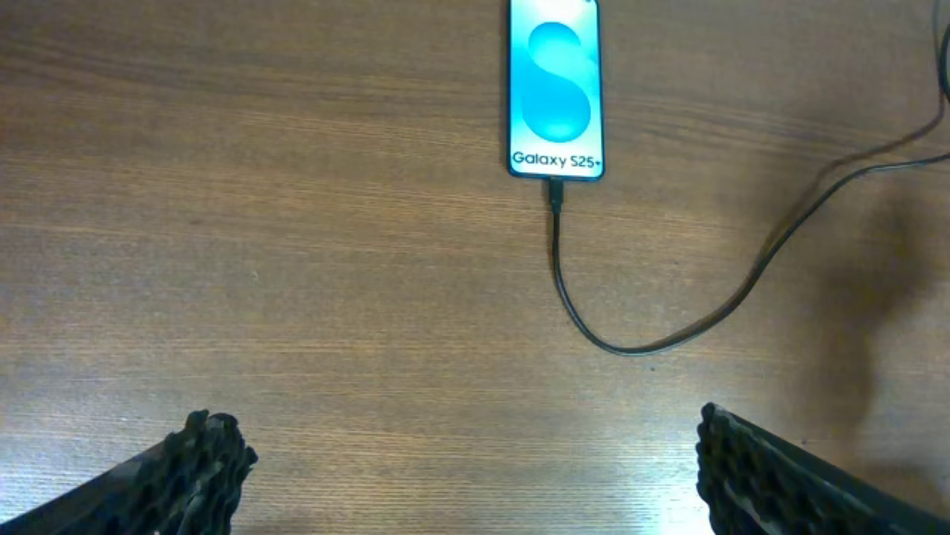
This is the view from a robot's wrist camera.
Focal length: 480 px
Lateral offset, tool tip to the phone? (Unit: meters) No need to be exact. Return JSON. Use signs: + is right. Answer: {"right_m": 0.06}
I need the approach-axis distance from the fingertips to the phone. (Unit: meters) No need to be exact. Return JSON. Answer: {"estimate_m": 0.32}
